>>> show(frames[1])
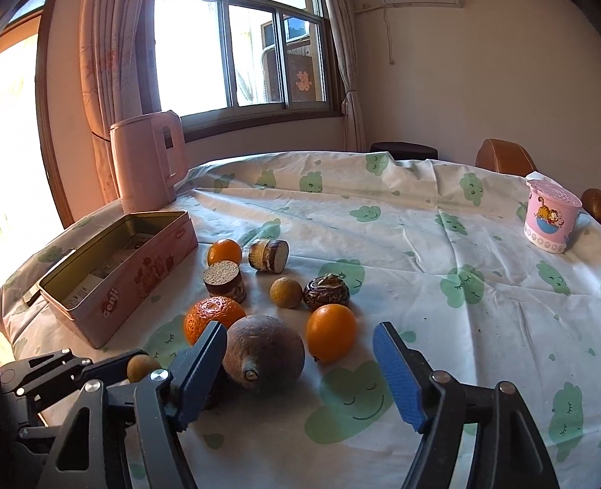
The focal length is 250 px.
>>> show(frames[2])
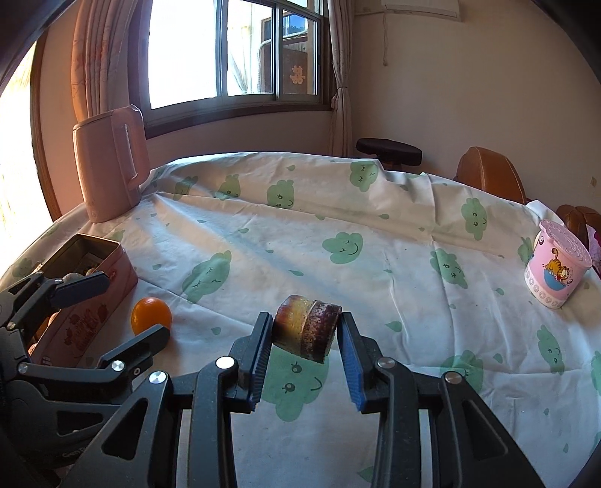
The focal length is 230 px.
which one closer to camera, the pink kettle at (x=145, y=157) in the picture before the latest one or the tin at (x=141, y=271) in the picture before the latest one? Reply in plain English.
Closer: the tin
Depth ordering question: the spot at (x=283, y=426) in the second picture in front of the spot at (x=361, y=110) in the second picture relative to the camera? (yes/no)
Yes.
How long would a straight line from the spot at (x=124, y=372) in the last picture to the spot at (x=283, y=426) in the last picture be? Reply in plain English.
About 94 mm.
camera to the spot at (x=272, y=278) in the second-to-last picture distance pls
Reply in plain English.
237 mm, roughly.
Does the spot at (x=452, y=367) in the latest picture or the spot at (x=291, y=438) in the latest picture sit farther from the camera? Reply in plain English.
The spot at (x=452, y=367) in the latest picture lies farther out.
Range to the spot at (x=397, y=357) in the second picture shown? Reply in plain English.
146 mm.
